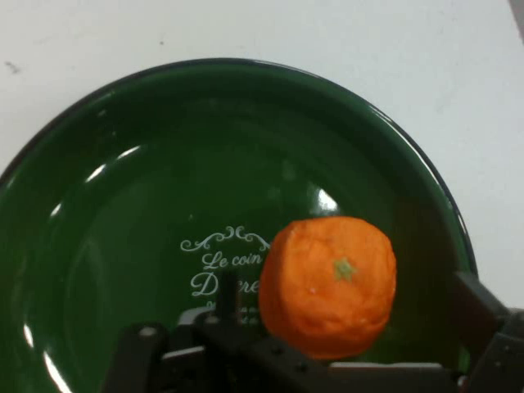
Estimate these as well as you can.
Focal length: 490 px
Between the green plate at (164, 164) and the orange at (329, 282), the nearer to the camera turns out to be the orange.
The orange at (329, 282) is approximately 6.0 centimetres in width.
